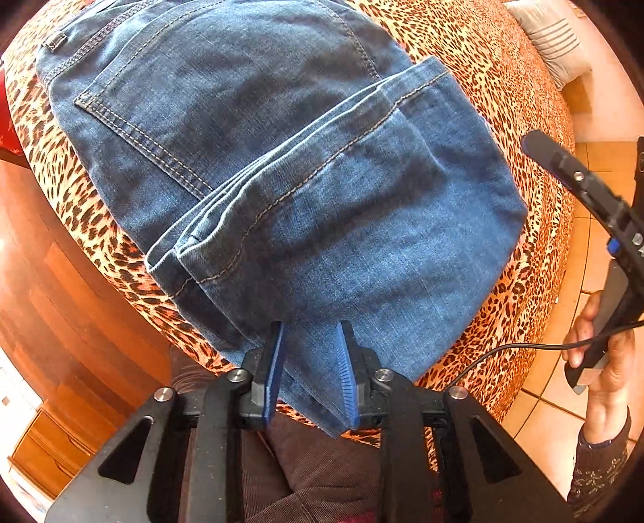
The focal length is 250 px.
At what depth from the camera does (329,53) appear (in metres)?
0.13

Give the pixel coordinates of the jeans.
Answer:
(250, 133)

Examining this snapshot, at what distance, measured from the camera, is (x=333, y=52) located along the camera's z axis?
0.13 meters

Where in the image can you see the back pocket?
[173,101]
